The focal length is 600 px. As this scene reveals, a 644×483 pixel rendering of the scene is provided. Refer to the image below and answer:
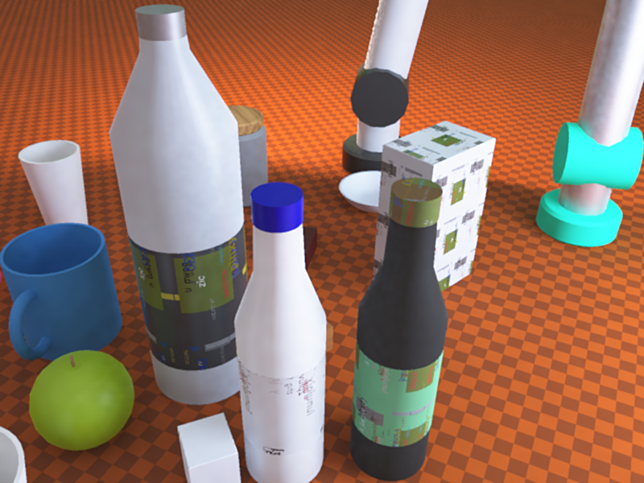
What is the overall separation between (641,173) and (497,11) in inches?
45.13

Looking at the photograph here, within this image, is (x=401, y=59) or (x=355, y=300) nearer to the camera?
(x=355, y=300)

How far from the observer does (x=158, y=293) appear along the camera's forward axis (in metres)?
0.447

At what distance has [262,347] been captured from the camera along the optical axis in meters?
0.366

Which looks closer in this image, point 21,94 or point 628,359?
point 628,359

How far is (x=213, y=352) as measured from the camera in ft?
1.576

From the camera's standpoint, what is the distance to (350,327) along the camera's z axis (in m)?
0.594

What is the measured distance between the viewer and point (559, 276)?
2.205ft

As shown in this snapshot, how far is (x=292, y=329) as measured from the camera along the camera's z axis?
1.192ft

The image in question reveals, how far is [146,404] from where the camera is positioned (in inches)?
19.93

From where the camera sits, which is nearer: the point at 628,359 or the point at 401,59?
the point at 628,359

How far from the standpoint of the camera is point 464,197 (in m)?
0.594

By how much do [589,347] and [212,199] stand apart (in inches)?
15.52

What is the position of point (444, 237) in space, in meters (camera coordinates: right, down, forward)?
(0.123, -0.004, 0.599)

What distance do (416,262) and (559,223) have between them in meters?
0.432

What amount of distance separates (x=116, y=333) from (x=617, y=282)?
0.537 m

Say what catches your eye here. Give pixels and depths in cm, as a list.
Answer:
- bottle (400, 340): 37.2 cm
- mug (60, 297): 51.3 cm
- block (209, 451): 40.4 cm
- cup (56, 180): 67.9 cm

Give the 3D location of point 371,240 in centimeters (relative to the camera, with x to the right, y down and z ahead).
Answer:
(6.1, -0.1, 73.1)
